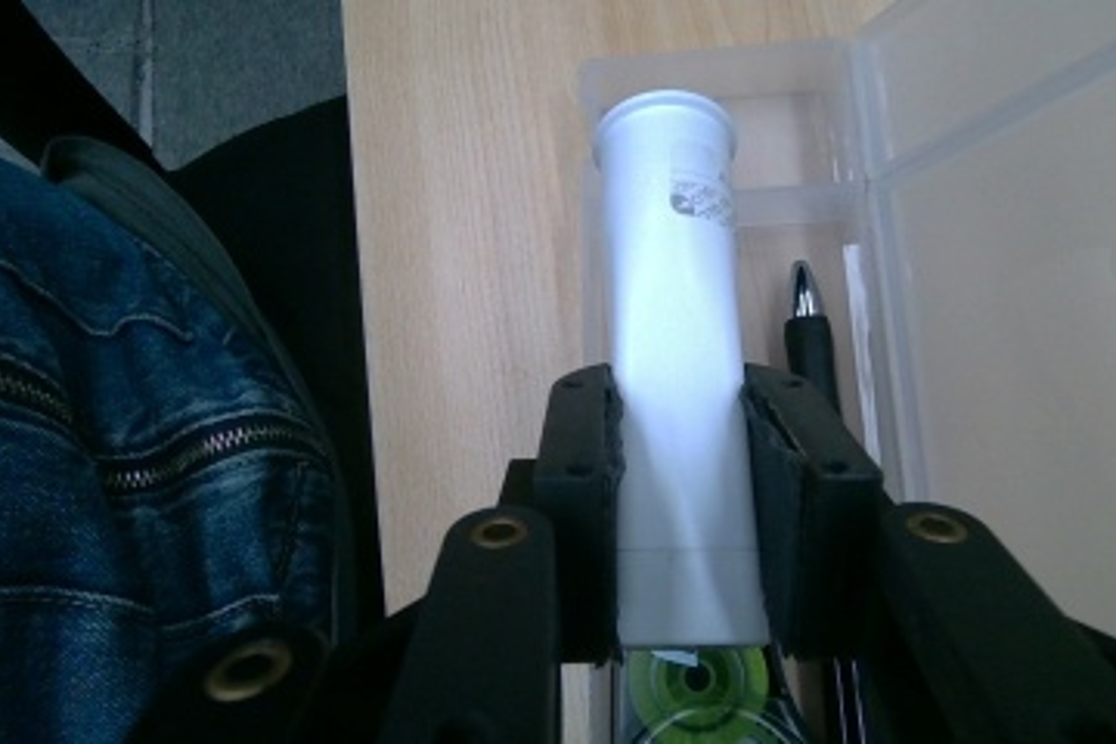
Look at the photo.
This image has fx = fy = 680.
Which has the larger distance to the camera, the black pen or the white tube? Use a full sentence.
When the black pen and the white tube are compared by camera distance, the farther is the black pen.

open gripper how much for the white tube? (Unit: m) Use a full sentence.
Width-wise, the white tube comes in at 0.019 m.

